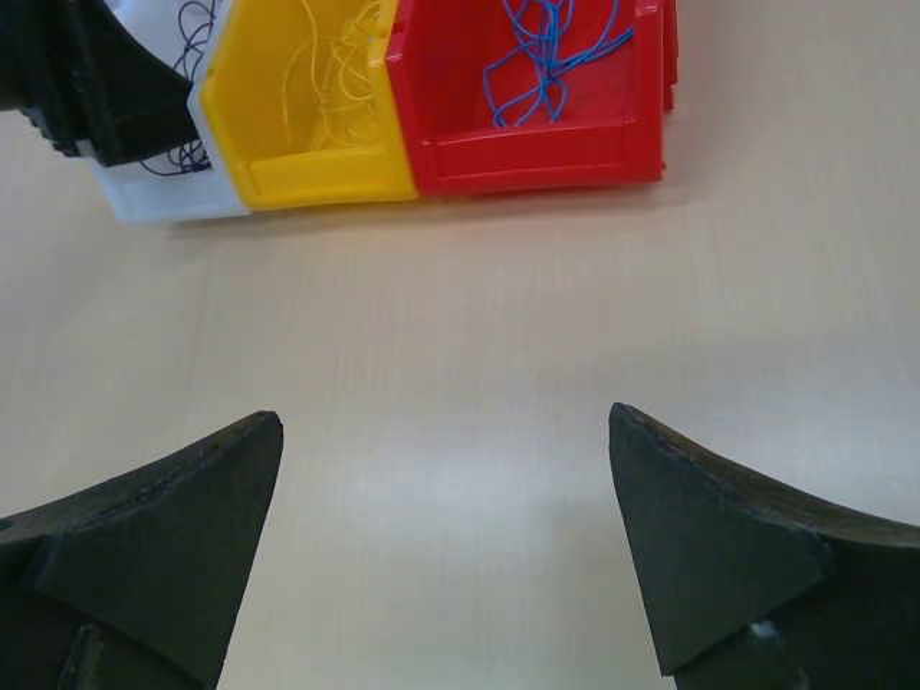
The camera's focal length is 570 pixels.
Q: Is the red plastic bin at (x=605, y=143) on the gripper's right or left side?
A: Right, no doubt.
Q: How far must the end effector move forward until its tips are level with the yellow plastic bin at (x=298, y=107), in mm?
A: Roughly 255 mm.
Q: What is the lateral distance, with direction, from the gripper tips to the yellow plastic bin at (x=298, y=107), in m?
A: Probably 0.094 m left.
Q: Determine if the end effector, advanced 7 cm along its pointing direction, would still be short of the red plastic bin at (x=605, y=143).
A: Yes
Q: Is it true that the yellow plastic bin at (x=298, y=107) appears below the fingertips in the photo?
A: No.
